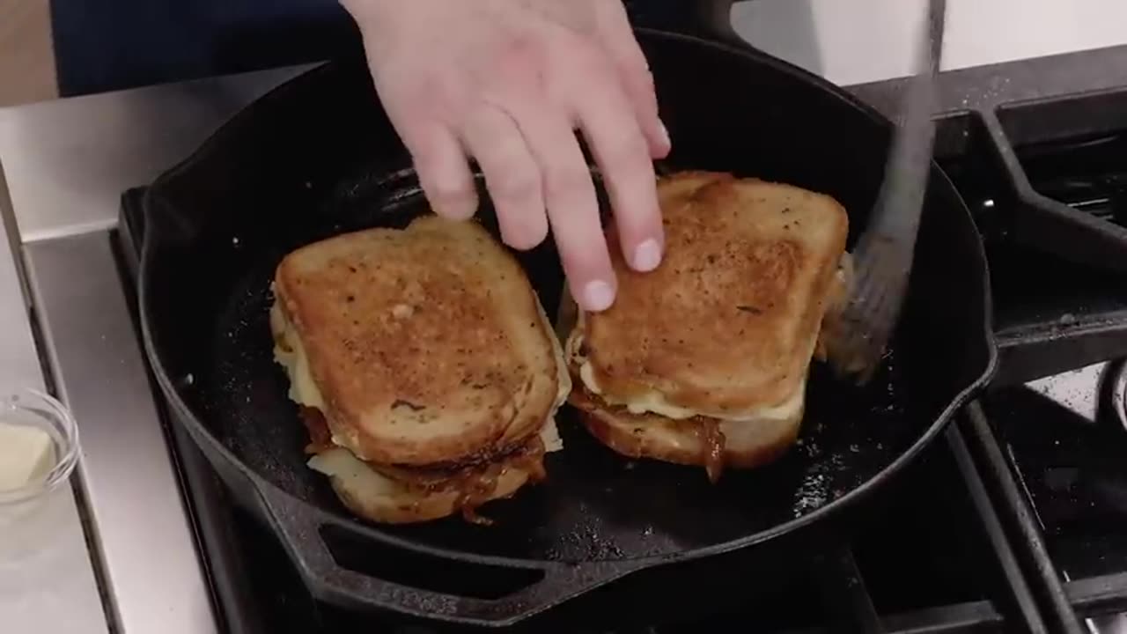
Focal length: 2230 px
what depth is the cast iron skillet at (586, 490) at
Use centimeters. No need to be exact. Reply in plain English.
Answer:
The depth of the cast iron skillet at (586, 490) is 81 cm.
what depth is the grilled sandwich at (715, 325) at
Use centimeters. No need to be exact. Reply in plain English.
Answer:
The depth of the grilled sandwich at (715, 325) is 82 cm.
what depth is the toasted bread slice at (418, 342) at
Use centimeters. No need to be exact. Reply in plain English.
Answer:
The depth of the toasted bread slice at (418, 342) is 82 cm.
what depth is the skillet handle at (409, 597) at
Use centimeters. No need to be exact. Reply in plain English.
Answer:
The depth of the skillet handle at (409, 597) is 69 cm.
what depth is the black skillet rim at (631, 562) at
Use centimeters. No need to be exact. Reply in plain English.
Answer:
The depth of the black skillet rim at (631, 562) is 70 cm.
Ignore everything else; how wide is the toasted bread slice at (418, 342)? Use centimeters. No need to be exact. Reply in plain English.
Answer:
The real width of the toasted bread slice at (418, 342) is roughly 9 cm.
